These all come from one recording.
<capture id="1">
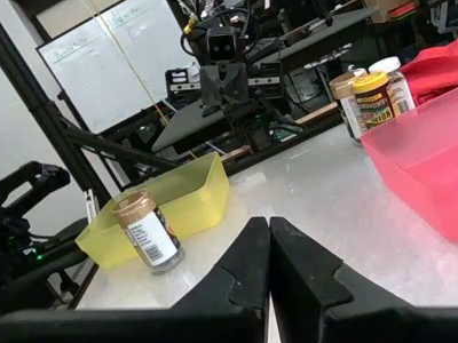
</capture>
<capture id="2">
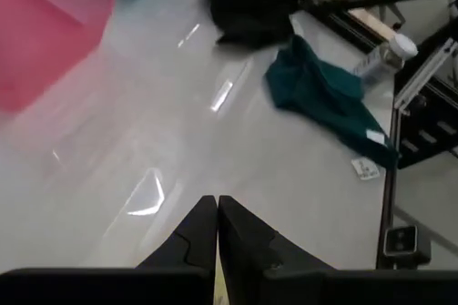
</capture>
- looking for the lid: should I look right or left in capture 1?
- right
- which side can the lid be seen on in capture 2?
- right
